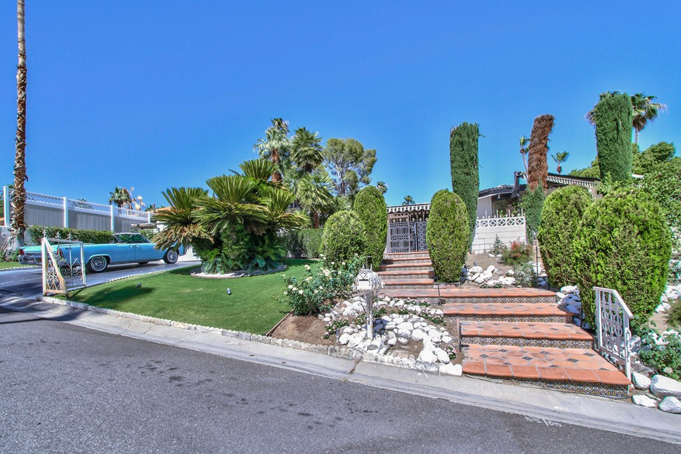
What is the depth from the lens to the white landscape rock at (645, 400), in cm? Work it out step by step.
Edge pixels: (631, 397), (657, 404)
Physical size across the view: about 26.3 cm
Size in pixels = sqrt((657 - 631)^2 + (404 - 397)^2) = 27 px
Focal length: about 340 px
Depth = focal length * physical size / size in pixels = 340 * 26.3 / 27 = 331.2 cm
